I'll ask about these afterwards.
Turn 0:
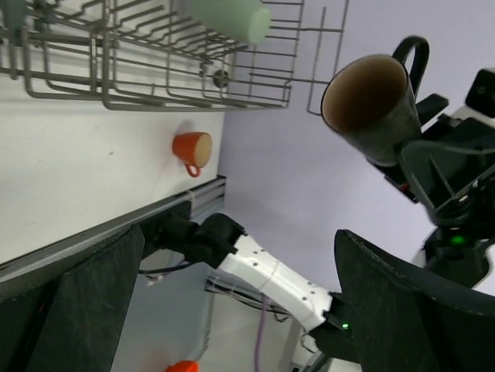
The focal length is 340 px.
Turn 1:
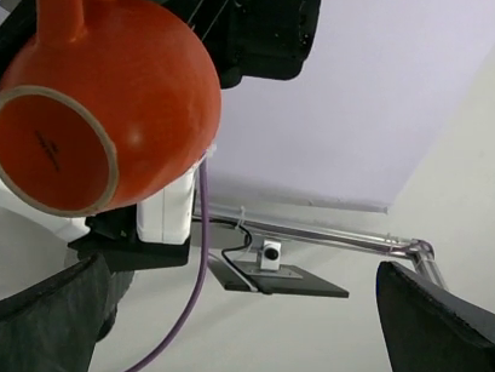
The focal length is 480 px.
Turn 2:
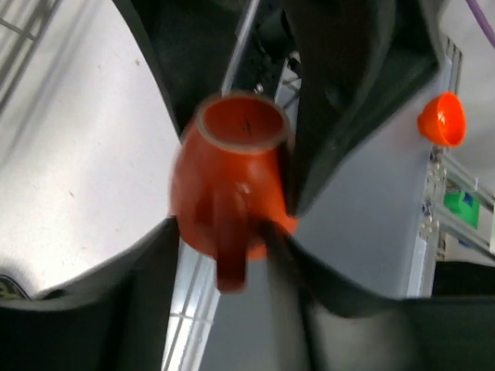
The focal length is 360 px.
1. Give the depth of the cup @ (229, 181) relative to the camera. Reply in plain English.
Looks like 13.6 centimeters.
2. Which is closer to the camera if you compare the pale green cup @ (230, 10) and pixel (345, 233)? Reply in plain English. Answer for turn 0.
Pixel (345, 233).
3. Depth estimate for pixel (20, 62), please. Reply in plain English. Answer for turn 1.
I'd say 12.6 centimeters.
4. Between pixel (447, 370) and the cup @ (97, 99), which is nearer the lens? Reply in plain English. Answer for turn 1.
Pixel (447, 370) is closest.
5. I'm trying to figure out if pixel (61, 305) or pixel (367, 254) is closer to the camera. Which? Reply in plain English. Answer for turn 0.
Pixel (61, 305), by the look of it.
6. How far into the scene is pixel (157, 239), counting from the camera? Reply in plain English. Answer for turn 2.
I'd estimate 11.8 centimeters.
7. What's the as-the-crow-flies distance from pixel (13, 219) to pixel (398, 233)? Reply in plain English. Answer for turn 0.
Roughly 74.0 centimeters.
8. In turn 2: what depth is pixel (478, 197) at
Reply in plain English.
87.7 centimeters from the camera.
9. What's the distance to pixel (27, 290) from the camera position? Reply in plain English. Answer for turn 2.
35.1 centimeters, roughly.
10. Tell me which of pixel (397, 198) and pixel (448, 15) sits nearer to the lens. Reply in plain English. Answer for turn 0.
Pixel (448, 15) is nearer.
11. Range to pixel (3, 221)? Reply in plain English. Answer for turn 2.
Maybe 34.3 centimeters.
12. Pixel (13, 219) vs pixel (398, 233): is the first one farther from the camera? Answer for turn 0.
No
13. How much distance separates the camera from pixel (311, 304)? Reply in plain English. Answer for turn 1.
Looks like 117.9 centimeters.
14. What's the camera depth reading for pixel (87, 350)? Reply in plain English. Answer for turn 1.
Looks like 13.2 centimeters.
